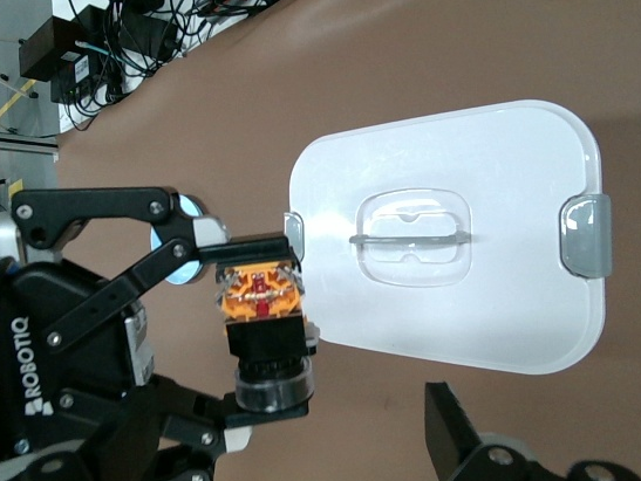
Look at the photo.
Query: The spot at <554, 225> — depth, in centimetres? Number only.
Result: 37.0
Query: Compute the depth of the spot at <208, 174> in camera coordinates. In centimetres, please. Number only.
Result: 88.7
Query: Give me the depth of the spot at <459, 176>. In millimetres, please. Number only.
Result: 418
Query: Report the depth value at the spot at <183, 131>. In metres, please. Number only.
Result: 0.933
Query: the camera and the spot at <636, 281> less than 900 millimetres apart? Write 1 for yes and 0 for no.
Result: 1
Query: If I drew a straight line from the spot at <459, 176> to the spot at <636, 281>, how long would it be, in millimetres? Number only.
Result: 227
